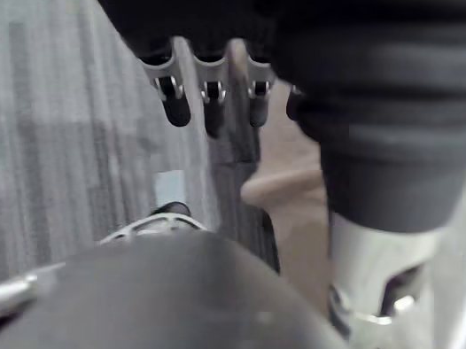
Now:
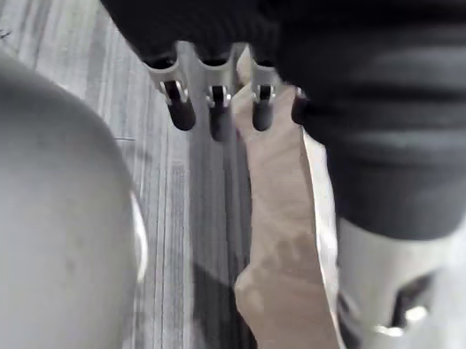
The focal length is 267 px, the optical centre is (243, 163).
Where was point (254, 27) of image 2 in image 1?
on the gripper
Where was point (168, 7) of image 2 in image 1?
on the gripper
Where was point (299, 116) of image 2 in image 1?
on the gripper
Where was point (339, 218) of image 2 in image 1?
on the gripper
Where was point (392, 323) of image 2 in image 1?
on the gripper
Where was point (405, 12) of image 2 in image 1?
on the gripper
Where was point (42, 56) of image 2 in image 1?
out of view
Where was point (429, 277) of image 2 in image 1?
on the gripper
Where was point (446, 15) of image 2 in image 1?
on the gripper
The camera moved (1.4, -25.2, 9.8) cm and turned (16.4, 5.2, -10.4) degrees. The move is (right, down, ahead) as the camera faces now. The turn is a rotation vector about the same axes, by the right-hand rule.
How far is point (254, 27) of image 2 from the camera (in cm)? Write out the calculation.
In image 1: it moves with the camera, so can't triangulate
Depth ≈ 6.8 cm
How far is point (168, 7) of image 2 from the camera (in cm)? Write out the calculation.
In image 1: it moves with the camera, so can't triangulate
Depth ≈ 7.0 cm
